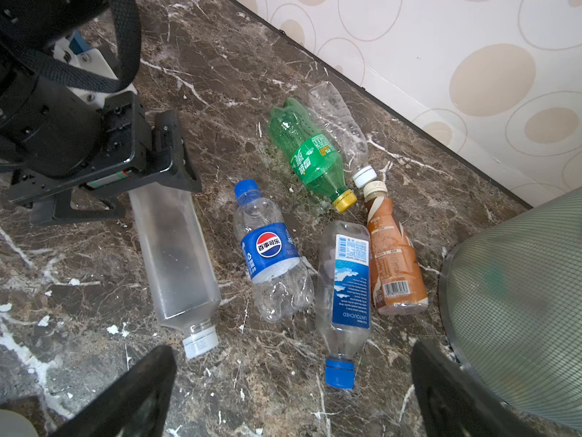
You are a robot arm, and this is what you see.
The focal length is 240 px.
**Question:** Which appears later when sweeping across the photo from right to left, the Pepsi-labelled bottle at pixel column 268, row 253 or the brown bottle at pixel column 393, row 257?
A) the Pepsi-labelled bottle
B) the brown bottle
**Answer:** A)

**Question:** If the brown bottle at pixel column 393, row 257 tows the Pepsi-labelled bottle at pixel column 268, row 253 behind it, which way is the pair heading in the image, right or left?
A) right
B) left
**Answer:** A)

